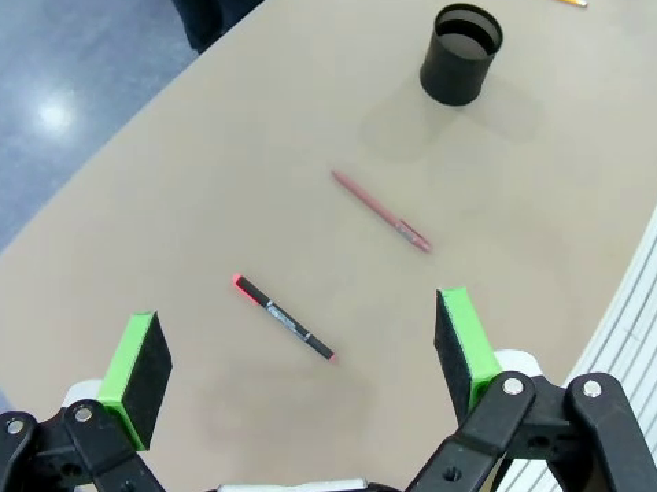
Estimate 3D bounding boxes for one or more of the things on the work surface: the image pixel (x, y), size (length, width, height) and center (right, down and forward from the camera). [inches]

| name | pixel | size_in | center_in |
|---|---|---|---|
| black pencil cup | [465, 40] | [3.6, 3.2, 3.9] | [6.3, -8.7, 21.7] |

